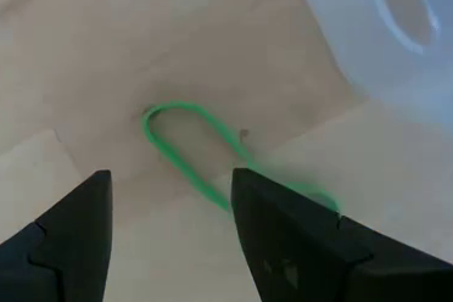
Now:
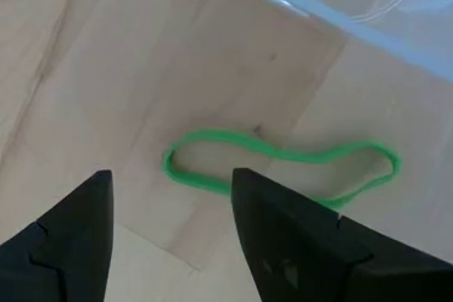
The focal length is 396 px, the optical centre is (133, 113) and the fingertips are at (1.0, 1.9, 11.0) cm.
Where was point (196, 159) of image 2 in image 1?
[173, 128]
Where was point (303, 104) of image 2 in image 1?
[294, 133]
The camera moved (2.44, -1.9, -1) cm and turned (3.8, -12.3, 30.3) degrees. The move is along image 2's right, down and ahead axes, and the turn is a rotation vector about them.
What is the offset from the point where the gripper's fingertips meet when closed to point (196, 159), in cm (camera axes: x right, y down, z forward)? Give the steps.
In image 1: (173, 128)
Lens distortion: small
With the camera's turn undone = (173, 128) rotated by (-3.8, 12.3, -30.3) degrees = (268, 108)
Parallax in x = 268 - 196 = 72 px
Pixels from centre = 268 - 133 = 135 px
Depth = (focal length * move right - pixels from centre * move ahead) / parallax = (396 * 2.44 - 135 * (-1)) / 72 = (966.24 - (-135)) / 72 = 1101.24 / 72 = 15.3 cm
Right of the camera = (x - centre x) * depth / focal length = (196 - 133) * 15.3 / 396 = 2.4 cm
Down from the camera = (y - centre y) * depth / focal length = (159 - 113) * 15.3 / 396 = 1.8 cm
From the fingertips = (right, down, depth) - fingertips = (2.4, 1.8, 15.3) - (1.0, 1.9, 11.0) = (1.4, -0.1, 4.3) cm
Between the fingers? no
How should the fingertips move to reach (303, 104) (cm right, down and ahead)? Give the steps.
In image 1: (294, 133)
Lens distortion: small
With the camera's turn undone = (294, 133) rotated by (-3.8, 12.3, -30.3) degrees = (393, 44)
Parallax in x = 393 - 303 = 90 px
Pixels from centre = 393 - 133 = 260 px
Depth = (focal length * move right - pixels from centre * move ahead) / parallax = (396 * 2.44 - 260 * (-1)) / 90 = (966.24 - (-260)) / 90 = 1226.24 / 90 = 13.6 cm
Right of the camera = (x - centre x) * depth / focal length = (303 - 133) * 13.6 / 396 = 5.8 cm
Down from the camera = (y - centre y) * depth / focal length = (104 - 113) * 13.6 / 396 = -0.3 cm
From the fingertips = (right, down, depth) - fingertips = (5.8, -0.3, 13.6) - (1.0, 1.9, 11.0) = (4.8, -2.2, 2.6) cm
Between the fingers? no
